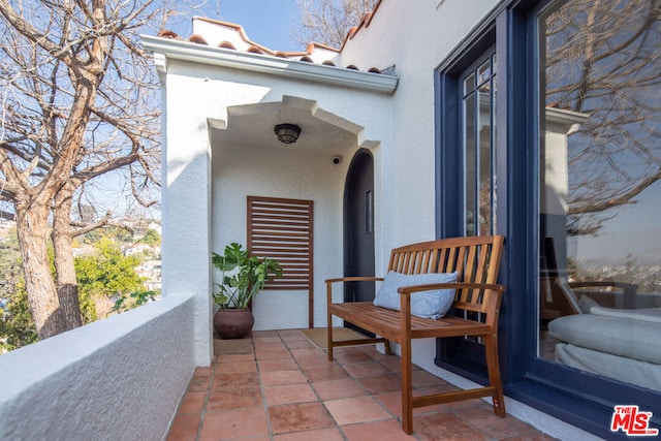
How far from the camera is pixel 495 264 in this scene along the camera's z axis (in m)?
1.79

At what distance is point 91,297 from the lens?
819cm

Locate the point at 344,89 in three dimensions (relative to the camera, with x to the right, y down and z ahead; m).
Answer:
(0.13, -1.19, 3.03)

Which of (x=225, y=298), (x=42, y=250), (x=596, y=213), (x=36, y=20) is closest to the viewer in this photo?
(x=596, y=213)

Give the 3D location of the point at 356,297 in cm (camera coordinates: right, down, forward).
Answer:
(34, 99, 427)

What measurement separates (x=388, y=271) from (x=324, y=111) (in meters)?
1.52

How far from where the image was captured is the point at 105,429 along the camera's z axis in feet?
2.86

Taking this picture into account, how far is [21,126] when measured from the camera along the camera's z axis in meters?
5.08

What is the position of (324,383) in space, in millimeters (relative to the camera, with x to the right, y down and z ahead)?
(-39, 1114, 2283)

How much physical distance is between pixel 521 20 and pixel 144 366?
248 cm

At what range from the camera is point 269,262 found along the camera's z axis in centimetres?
380

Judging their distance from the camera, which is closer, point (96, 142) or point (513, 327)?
point (513, 327)

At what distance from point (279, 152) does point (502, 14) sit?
2.96 meters

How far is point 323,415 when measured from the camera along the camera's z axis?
1.82 meters

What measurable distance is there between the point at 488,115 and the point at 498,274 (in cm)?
105

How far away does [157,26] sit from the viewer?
504 cm

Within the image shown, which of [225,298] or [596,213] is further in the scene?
[225,298]

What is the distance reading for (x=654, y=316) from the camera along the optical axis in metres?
1.41

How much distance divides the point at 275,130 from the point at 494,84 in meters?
2.25

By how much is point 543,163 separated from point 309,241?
302cm

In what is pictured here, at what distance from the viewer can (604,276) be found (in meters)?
1.67

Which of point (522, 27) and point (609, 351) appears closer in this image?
point (609, 351)

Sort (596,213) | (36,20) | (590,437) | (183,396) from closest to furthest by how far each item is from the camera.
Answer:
1. (590,437)
2. (596,213)
3. (183,396)
4. (36,20)
